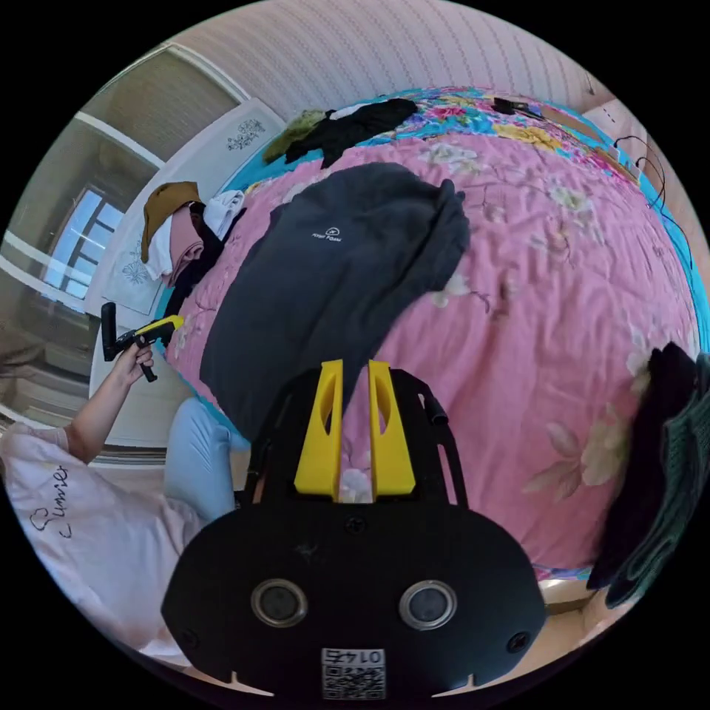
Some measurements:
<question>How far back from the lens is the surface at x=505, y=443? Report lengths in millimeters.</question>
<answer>Around 157 millimeters</answer>
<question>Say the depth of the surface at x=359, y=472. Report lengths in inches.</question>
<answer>Around 8.5 inches</answer>
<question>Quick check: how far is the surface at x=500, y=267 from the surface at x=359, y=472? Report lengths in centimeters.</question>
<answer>Around 29.2 centimeters</answer>
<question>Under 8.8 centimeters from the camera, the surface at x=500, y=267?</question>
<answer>Nope</answer>
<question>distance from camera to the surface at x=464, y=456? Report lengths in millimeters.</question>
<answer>Around 171 millimeters</answer>
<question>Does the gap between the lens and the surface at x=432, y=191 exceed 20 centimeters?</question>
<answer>Yep</answer>
